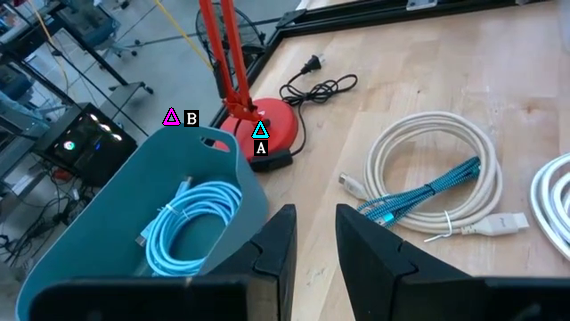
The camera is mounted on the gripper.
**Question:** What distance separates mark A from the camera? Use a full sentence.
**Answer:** In camera coordinates, mark A has a depth of 46 cm.

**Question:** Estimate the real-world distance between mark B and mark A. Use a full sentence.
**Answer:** Measured in 3D, the distance from mark B to mark A is 236 cm.

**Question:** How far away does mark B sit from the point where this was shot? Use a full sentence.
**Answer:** The distance from the camera to mark B comes out to 257 cm.

